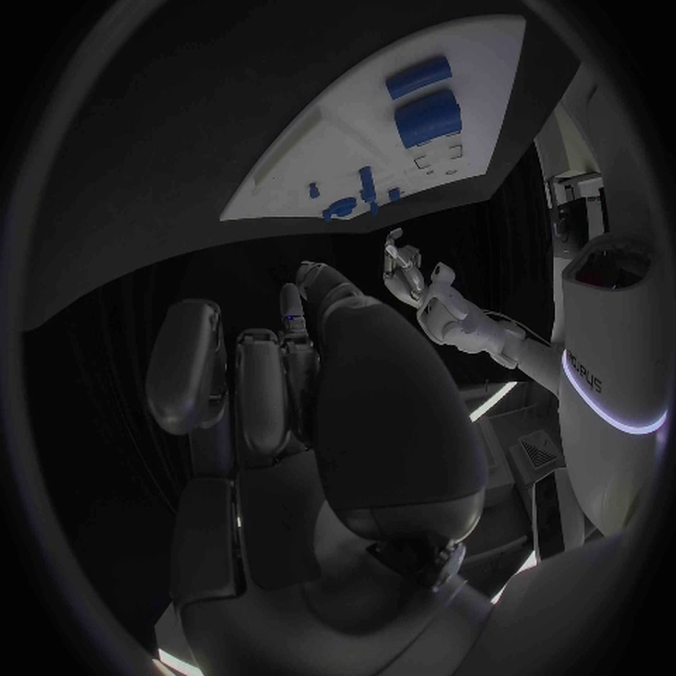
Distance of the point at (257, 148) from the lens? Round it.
About 15 centimeters
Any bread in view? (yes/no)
No
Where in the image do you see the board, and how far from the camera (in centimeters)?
(338, 148), 16 centimeters
